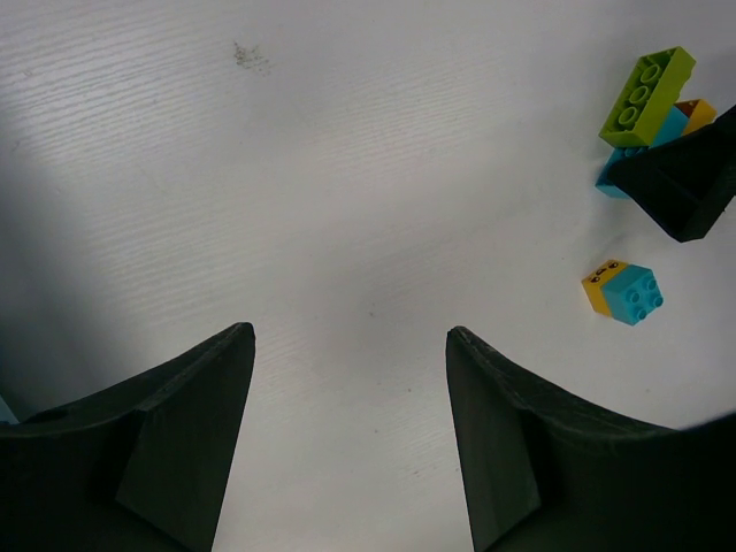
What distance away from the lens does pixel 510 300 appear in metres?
0.340

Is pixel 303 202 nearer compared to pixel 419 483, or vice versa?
pixel 303 202

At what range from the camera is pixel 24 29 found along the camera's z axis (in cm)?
22.5

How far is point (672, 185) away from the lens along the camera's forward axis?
265 mm

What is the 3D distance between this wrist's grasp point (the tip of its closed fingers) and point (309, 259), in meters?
0.149

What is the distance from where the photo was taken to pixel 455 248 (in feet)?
1.044

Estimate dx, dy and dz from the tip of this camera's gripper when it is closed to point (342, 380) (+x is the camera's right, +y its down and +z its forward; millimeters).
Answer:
(-10, 52, 169)

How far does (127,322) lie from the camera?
0.888ft

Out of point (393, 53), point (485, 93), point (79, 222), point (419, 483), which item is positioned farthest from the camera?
point (419, 483)

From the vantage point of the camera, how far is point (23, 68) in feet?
0.749

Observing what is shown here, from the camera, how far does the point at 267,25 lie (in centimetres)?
25.4

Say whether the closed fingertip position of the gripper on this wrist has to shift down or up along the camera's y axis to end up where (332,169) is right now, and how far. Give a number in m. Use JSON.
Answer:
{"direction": "up", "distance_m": 0.088}

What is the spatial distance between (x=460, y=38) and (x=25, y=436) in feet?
1.009

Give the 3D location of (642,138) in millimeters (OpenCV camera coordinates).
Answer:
(190, -98, 302)

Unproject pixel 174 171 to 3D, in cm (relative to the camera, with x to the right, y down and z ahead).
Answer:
(-10.9, -6.4, 25.8)

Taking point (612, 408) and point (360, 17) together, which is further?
point (612, 408)

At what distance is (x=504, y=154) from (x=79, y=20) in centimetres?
26.2

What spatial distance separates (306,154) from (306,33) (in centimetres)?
6.8

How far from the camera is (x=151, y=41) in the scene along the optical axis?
240 mm

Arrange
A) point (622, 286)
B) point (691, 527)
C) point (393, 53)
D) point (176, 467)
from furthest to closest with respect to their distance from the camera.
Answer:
1. point (622, 286)
2. point (393, 53)
3. point (176, 467)
4. point (691, 527)

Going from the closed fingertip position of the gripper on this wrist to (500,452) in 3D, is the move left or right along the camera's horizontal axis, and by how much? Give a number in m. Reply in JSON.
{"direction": "right", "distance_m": 0.033}

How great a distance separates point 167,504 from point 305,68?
0.246m

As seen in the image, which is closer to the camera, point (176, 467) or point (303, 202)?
point (176, 467)

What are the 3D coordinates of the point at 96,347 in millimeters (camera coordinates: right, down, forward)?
(-162, 39, 269)

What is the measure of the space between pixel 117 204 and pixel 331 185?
0.125 metres

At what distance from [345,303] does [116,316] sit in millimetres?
141

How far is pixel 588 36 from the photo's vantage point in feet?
1.009
